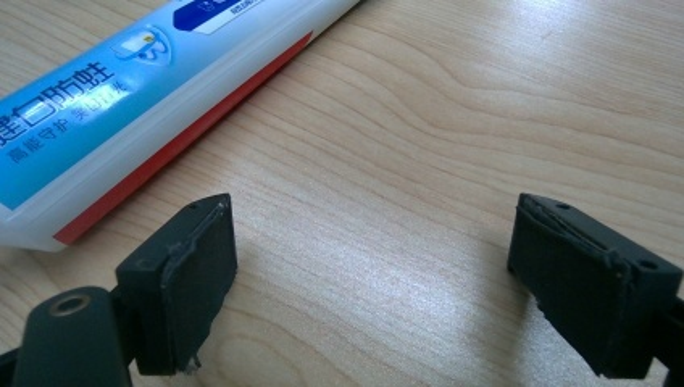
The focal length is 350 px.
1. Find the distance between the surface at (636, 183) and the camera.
11.7 centimetres
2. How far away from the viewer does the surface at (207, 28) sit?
11.0 centimetres
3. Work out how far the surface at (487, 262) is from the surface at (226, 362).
7.9 centimetres
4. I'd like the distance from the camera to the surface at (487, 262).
10.5 centimetres
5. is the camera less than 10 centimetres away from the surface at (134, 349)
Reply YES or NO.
YES
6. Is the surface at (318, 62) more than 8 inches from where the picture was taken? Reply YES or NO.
NO
